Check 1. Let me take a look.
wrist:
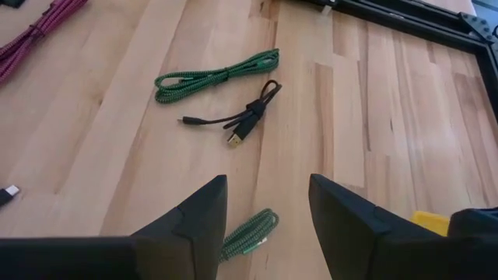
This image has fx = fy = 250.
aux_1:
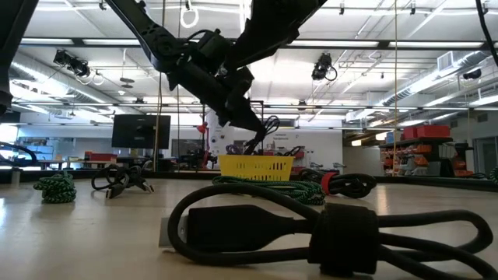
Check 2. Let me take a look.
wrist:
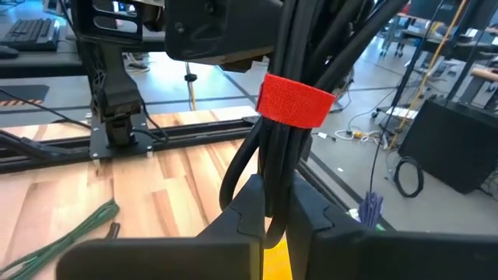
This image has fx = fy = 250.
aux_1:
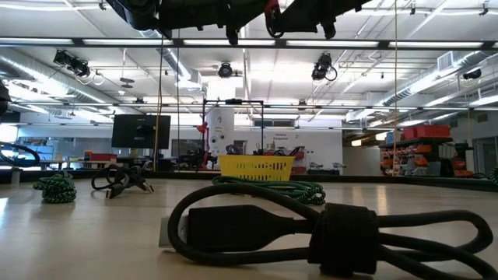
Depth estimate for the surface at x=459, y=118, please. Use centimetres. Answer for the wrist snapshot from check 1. 39.5 centimeters.
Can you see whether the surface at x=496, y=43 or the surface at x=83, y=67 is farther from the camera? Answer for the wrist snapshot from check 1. The surface at x=496, y=43.
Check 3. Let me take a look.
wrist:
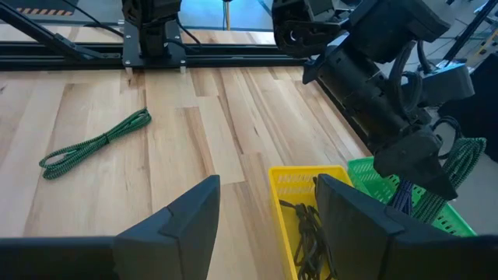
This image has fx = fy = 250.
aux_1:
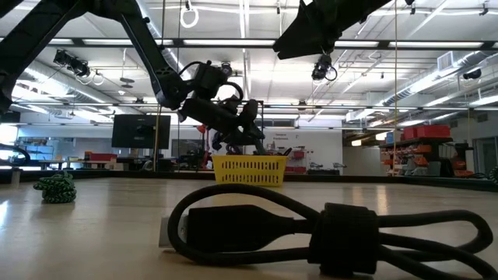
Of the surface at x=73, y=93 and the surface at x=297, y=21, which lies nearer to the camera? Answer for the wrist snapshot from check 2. The surface at x=297, y=21.
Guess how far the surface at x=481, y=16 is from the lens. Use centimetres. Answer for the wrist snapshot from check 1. 51.0 centimeters.
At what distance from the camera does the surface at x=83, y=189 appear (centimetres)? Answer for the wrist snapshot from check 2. 46.4 centimeters.
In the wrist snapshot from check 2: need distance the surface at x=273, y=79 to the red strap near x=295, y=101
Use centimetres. 1.1 centimeters.
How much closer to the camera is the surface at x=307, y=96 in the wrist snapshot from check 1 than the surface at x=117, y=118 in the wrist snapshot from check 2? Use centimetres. 17.7 centimeters.
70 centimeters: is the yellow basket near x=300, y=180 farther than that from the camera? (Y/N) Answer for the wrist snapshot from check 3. N.
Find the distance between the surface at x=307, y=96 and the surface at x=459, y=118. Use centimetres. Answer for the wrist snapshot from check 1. 26.2 centimeters.
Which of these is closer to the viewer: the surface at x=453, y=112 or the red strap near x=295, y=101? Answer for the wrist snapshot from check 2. The red strap near x=295, y=101.
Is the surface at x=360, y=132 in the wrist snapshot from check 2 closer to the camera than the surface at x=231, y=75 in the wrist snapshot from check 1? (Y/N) N.
